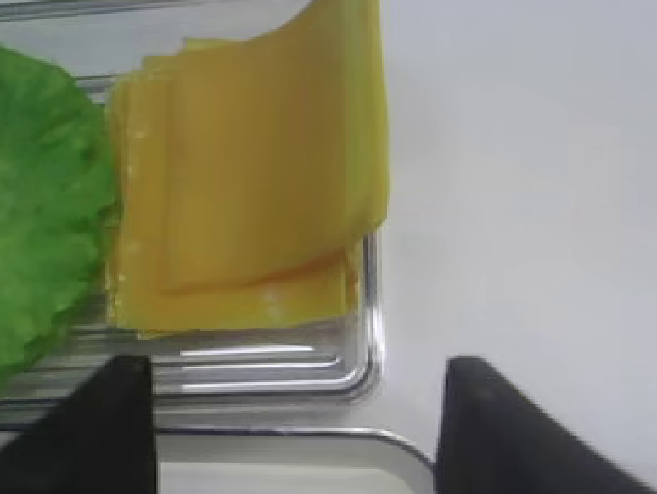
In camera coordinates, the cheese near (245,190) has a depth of 253 millimetres.
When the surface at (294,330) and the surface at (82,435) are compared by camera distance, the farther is the surface at (294,330).
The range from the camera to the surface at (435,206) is 289 millimetres.
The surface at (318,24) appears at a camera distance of 246 millimetres.
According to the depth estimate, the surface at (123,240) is 259 millimetres from the camera.
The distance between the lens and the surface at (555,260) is 280 millimetres.
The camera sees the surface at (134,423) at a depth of 105 millimetres.
